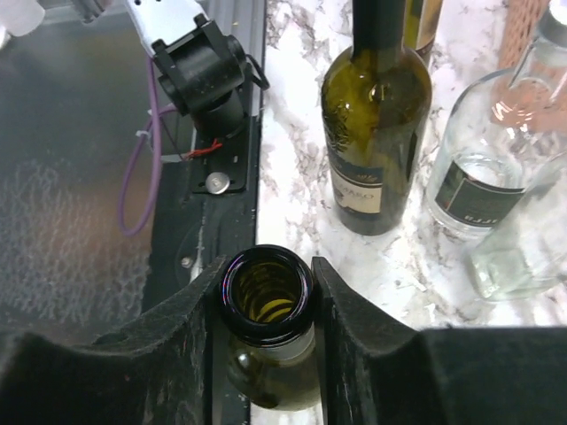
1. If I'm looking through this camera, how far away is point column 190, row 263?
Depth: 0.430 meters.
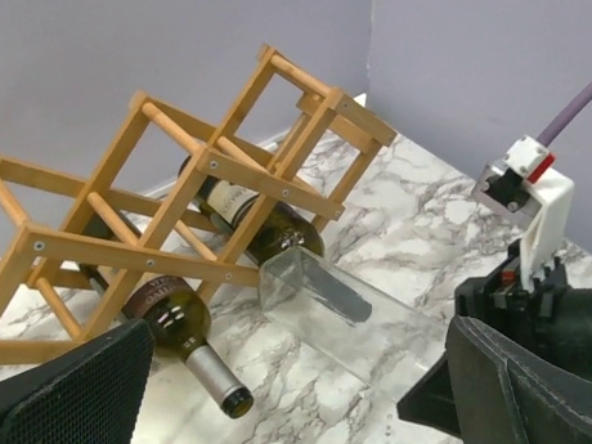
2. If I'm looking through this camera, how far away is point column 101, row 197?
Depth: 0.554 meters.
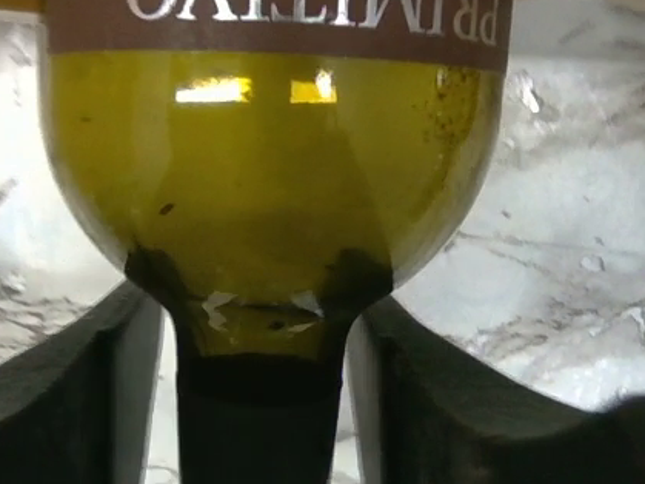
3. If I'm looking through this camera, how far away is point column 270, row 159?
Depth: 0.085 meters.
